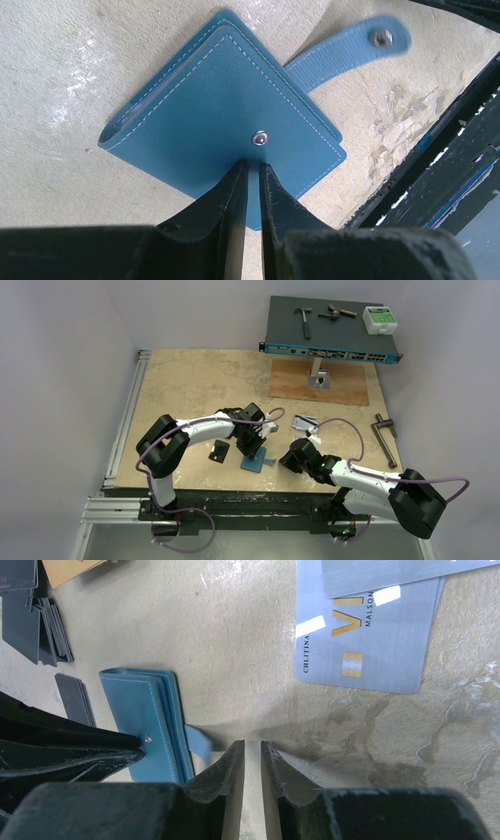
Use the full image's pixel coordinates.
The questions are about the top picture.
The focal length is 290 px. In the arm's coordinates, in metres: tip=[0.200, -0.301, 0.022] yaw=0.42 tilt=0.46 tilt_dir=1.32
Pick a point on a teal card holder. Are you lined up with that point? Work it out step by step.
Teal card holder: pixel (213, 96)
Where the gripper would land: (244, 150)
Gap right in the image ≈ -0.017 m
Gap up in the image ≈ 0.043 m
Image right, in the arm's axes = (cos(yaw), sin(yaw)) = (cos(0.42), sin(0.42)) = (0.913, 0.408)
Image up, in the arm's axes = (-sin(yaw), cos(yaw)) = (-0.408, 0.913)
Move = gap right * image right + gap up * image up = -0.017 * (0.913, 0.408) + 0.043 * (-0.408, 0.913) = (-0.033, 0.032) m
New position = tip + move = (0.200, -0.301) + (-0.033, 0.032) = (0.167, -0.269) m
Distance to move = sqrt((-0.033)^2 + 0.032^2) = 0.046 m
Lined up (within 0.02 m)? 0.046 >= 0.02, so no
